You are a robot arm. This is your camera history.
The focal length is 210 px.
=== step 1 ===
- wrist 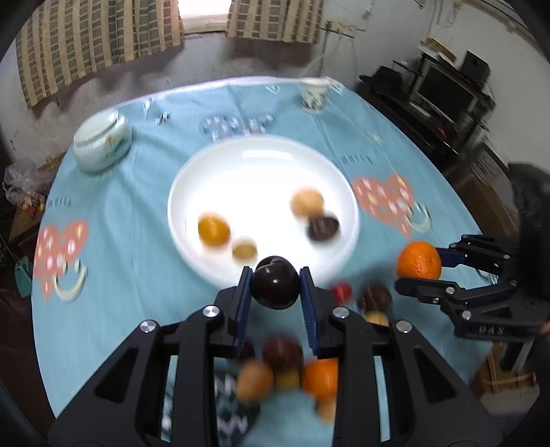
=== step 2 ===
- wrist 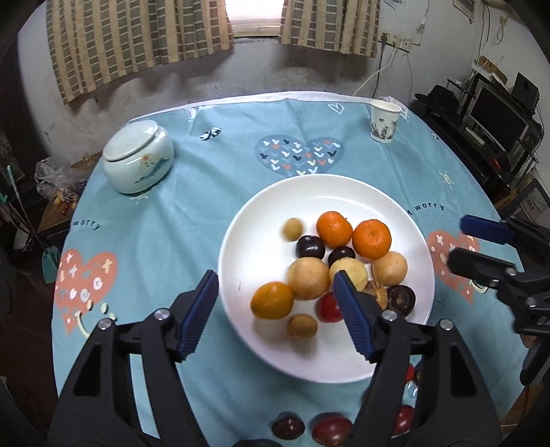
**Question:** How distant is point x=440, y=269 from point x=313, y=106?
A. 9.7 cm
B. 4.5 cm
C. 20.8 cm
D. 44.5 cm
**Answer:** D

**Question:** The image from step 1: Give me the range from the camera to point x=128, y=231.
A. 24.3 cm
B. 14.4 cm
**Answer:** A

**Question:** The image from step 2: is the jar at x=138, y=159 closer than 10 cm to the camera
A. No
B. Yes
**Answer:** A

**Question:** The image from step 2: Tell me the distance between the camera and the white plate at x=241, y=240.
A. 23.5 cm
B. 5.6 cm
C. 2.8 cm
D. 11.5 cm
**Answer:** A

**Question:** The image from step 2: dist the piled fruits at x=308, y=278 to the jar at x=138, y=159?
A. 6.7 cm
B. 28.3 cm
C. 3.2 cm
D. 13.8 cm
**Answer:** B

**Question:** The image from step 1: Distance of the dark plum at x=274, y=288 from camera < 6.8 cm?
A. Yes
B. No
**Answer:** B

